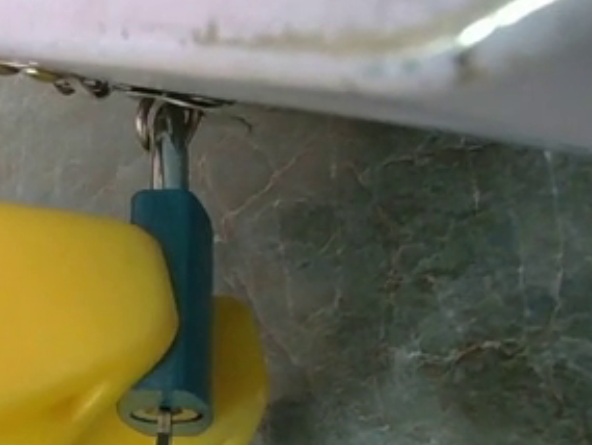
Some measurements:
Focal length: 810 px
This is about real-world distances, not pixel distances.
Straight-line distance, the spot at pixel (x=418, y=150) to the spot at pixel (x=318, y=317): 3.4 cm.
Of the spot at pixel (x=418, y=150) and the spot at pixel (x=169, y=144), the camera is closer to the spot at pixel (x=169, y=144).
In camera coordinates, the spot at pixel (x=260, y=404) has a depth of 11.0 cm.
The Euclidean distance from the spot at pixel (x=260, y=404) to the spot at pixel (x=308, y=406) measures 3.6 cm.
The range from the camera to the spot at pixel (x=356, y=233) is 14.0 cm.
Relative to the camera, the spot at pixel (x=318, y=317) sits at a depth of 14.5 cm.
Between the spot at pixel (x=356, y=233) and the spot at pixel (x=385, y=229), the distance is 0.7 cm.
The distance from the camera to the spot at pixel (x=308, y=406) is 14.4 cm.
